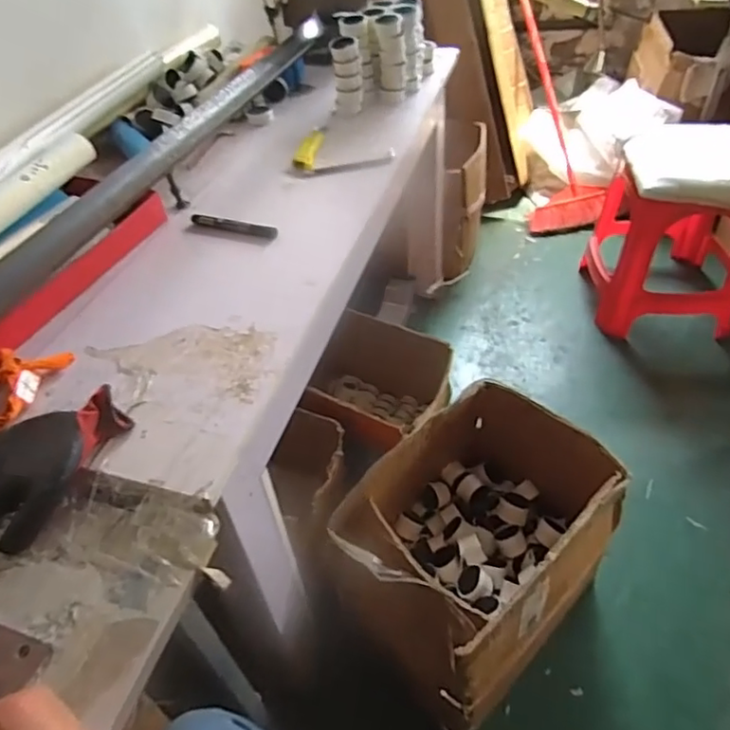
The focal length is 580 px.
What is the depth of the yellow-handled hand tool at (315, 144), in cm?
105.0
